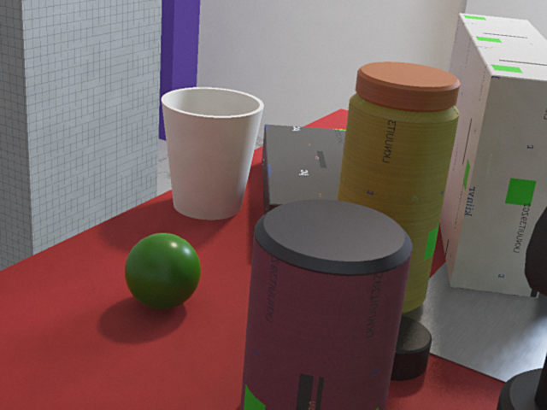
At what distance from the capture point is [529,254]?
353 millimetres

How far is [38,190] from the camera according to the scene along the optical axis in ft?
5.918

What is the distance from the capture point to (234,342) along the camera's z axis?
470 millimetres

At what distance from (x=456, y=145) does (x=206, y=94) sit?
0.205 meters

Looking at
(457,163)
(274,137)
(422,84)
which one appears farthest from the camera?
(274,137)

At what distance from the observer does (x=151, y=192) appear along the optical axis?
2188 mm

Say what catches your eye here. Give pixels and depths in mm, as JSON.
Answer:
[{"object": "jar", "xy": [402, 155], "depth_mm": 458}, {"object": "can", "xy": [323, 307], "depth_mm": 344}, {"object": "ball", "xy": [162, 271], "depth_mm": 471}, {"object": "box", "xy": [496, 154], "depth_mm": 510}]

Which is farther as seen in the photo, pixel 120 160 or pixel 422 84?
pixel 120 160

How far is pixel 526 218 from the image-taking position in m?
0.525

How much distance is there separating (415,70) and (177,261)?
0.607 feet

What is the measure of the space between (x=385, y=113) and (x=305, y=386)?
6.77 inches

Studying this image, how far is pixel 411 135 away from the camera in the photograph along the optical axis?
45.3 centimetres

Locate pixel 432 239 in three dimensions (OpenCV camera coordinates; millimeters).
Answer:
(100, 22, 495)

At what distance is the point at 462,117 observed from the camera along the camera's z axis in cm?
59.3

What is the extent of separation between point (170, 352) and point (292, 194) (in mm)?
177

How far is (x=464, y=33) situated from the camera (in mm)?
642

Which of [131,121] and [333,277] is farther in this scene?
[131,121]

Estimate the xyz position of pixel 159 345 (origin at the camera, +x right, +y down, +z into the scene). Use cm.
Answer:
(-6.7, 8.2, 46.1)
